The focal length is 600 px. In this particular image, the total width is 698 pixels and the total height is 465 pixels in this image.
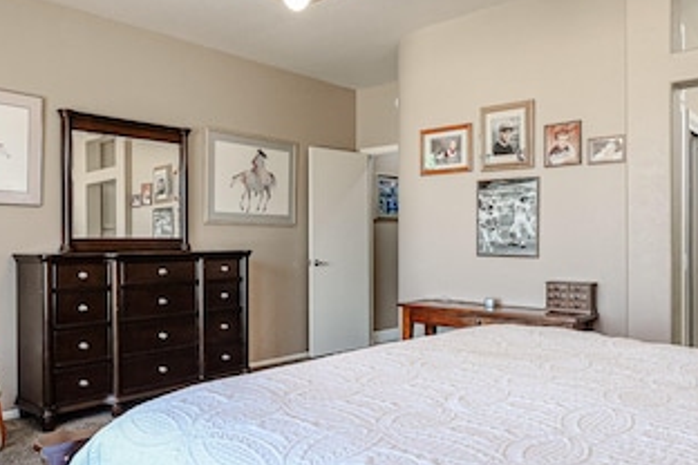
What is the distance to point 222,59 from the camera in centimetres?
474

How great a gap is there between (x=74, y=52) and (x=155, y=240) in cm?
138

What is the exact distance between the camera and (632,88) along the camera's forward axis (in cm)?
355

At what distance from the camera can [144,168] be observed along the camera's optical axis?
4.18m

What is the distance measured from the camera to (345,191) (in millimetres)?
5594

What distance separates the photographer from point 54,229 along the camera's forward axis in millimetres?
3728

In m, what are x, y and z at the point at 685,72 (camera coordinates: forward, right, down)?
(3.36, 1.75, -0.85)

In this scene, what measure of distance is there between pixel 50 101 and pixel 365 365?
306 centimetres

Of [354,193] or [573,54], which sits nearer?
[573,54]

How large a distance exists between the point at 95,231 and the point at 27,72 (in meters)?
1.08

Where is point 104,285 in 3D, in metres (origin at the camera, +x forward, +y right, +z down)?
(3.52, -1.51, 0.32)

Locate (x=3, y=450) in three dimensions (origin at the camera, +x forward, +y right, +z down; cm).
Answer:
(292, -179, 112)

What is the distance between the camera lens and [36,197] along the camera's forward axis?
3623 mm

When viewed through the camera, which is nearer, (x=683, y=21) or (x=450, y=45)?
(x=683, y=21)

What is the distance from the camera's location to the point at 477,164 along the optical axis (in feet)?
13.9

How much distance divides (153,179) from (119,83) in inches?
27.8

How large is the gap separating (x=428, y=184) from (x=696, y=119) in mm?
1700

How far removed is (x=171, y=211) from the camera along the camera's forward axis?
4327mm

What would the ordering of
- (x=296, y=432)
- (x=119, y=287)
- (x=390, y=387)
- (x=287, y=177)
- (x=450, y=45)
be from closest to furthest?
(x=296, y=432) → (x=390, y=387) → (x=119, y=287) → (x=450, y=45) → (x=287, y=177)

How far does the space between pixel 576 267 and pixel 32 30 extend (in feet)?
12.1

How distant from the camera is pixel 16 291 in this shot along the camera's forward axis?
3531mm

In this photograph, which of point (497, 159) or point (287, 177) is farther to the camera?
point (287, 177)

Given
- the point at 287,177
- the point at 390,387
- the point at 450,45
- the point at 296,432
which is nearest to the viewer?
the point at 296,432
